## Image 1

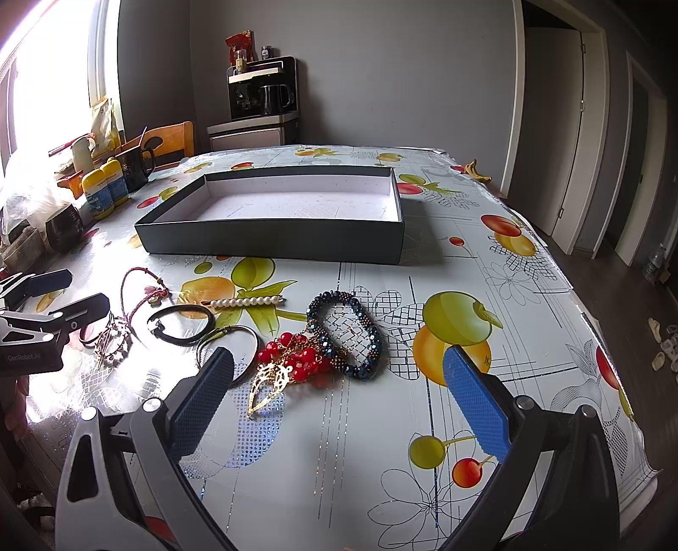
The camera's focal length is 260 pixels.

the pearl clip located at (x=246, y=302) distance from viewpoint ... 19.0 cm.
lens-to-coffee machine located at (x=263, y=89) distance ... 105.8 cm.
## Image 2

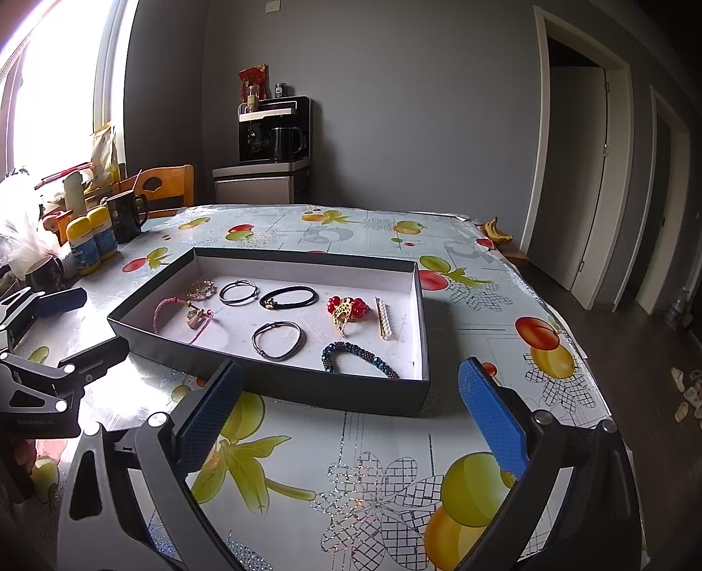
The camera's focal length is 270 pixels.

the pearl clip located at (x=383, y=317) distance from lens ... 26.7 cm.
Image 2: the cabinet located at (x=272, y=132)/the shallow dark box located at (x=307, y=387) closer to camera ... The shallow dark box.
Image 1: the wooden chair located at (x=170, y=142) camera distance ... 70.3 cm.
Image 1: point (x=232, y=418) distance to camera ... 12.3 cm.
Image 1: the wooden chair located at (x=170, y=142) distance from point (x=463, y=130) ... 147.4 cm.
